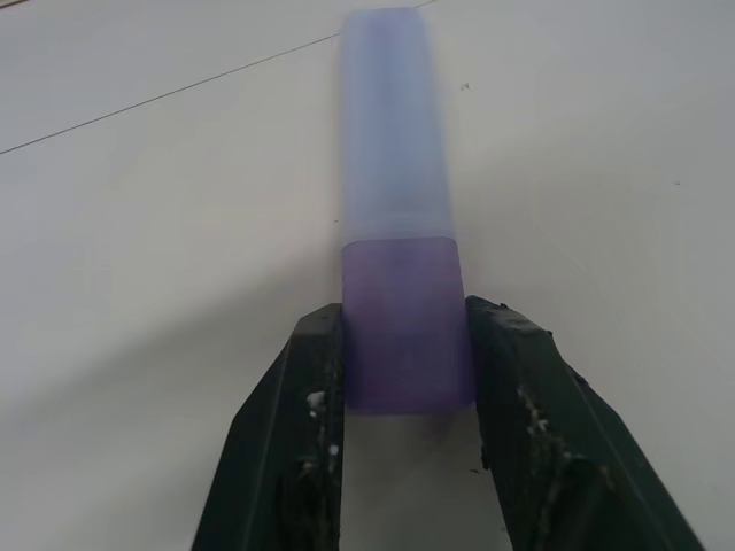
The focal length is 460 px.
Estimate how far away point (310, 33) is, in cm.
15.9
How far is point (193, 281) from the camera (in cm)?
12.0
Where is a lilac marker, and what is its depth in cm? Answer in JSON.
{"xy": [407, 352], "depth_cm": 9.2}
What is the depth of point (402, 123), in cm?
11.8
